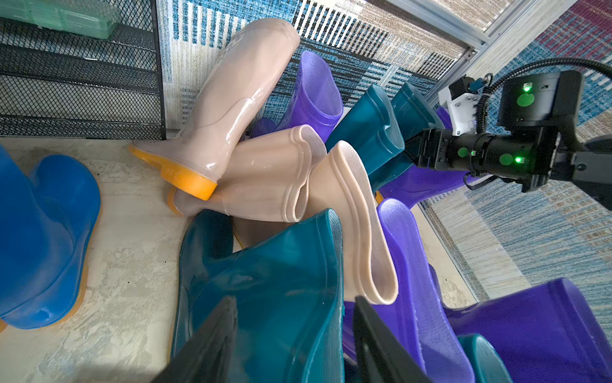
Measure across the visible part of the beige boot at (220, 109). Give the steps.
Actual span ≈ 27.4 cm
Opposite edges: (164, 178), (290, 24)
Span in pixels = √((290 - 164)² + (178 - 24)²) = 199 px
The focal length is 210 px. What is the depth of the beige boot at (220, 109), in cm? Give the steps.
Depth = focal length × actual span / span in pixels = 210 × 27.4 / 199 = 28.9 cm
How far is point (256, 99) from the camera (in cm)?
31.4
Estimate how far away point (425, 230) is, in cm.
69.6
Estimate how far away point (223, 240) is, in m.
0.365
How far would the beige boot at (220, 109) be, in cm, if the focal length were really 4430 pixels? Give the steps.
Depth = focal length × actual span / span in pixels = 4430 × 27.4 / 199 = 610.0 cm
